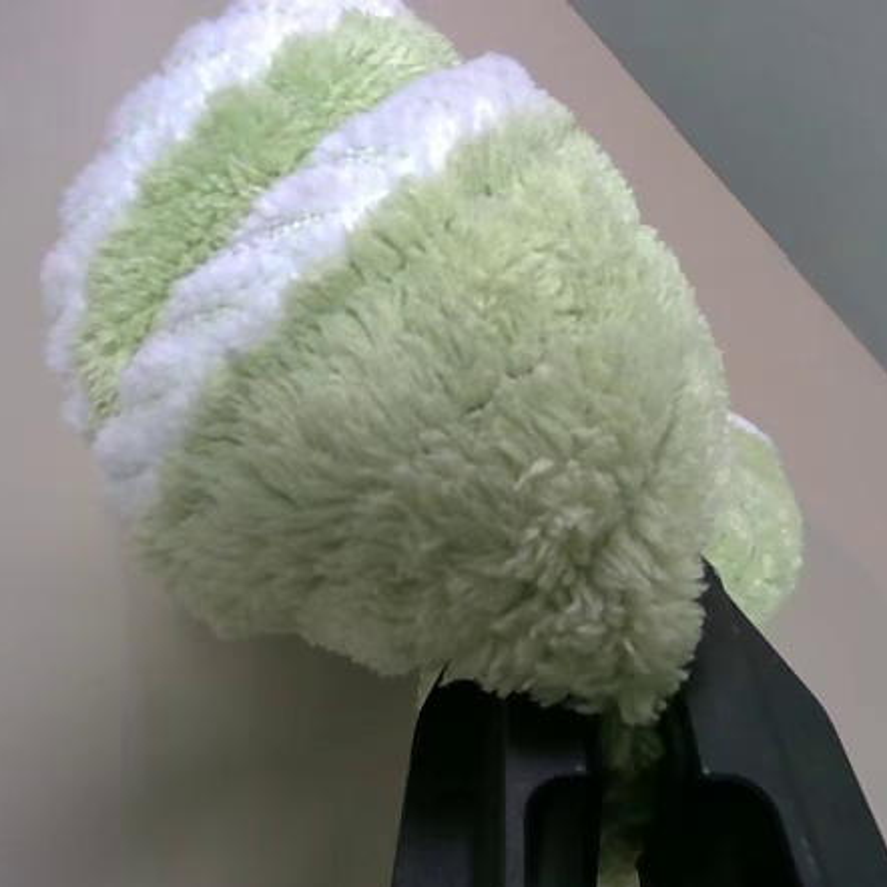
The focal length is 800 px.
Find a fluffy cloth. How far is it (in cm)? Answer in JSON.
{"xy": [404, 402], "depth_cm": 5.9}
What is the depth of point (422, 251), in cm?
6.3
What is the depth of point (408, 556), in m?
0.06
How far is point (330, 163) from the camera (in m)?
0.07
